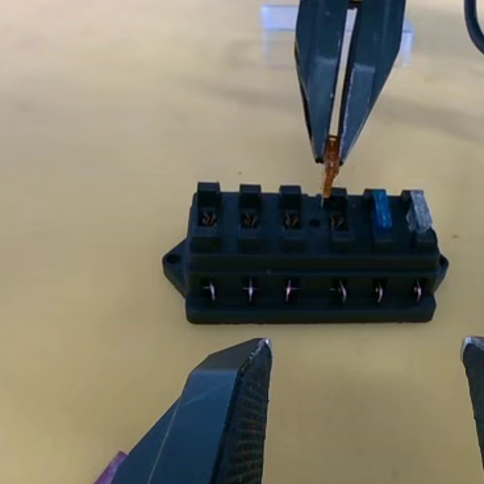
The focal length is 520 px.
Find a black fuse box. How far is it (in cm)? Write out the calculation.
Location: (282, 257)
Edges: (167, 253), (439, 253)
Size in the image = 439 − 167 = 272 px
Physical size ≈ 10.6 cm
Depth = focal length × physical size ÷ size in the image = 520 × 10.6 ÷ 272 = 20.3 cm
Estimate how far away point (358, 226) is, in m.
0.19
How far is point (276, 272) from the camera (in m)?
0.19
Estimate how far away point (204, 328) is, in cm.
19.7
